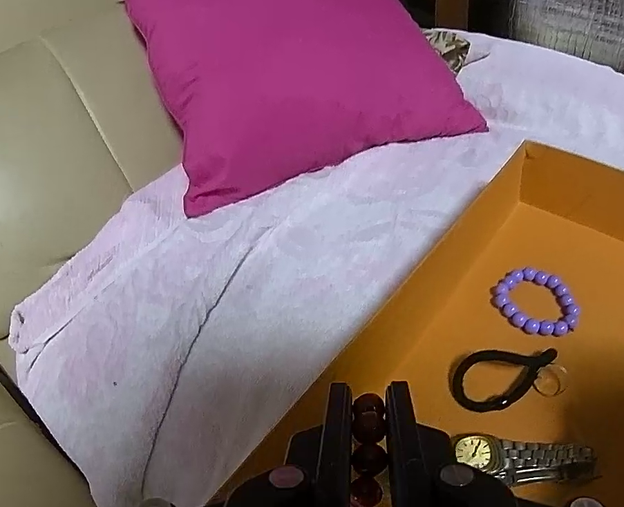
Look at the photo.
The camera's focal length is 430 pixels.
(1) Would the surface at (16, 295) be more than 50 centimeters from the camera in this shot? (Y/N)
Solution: N
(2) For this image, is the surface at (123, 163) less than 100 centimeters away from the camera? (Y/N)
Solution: Y
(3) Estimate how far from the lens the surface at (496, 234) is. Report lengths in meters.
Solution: Roughly 0.306 meters from the viewpoint.
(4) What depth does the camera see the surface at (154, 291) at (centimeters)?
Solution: Looks like 32.9 centimeters.
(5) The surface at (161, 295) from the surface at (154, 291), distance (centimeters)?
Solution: 1.1 centimeters or so.
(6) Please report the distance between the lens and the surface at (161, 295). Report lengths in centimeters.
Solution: About 32.3 centimeters from the camera.
